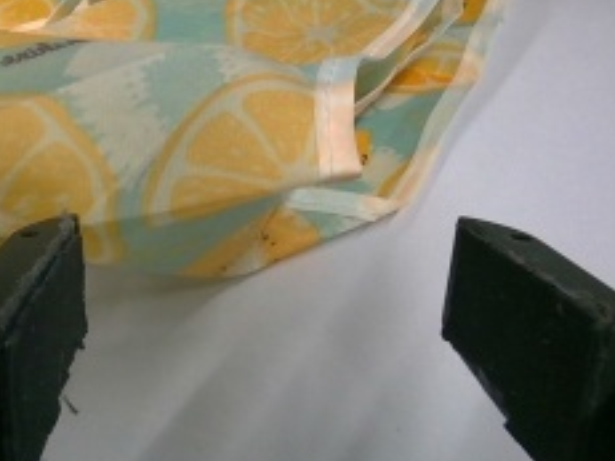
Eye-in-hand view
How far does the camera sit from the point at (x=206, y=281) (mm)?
158 millimetres
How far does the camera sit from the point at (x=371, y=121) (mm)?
198 millimetres
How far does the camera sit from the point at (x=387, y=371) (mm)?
147 millimetres
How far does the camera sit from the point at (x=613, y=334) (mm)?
74 millimetres
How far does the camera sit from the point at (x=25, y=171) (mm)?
93 millimetres
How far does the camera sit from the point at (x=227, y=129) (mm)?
103 millimetres
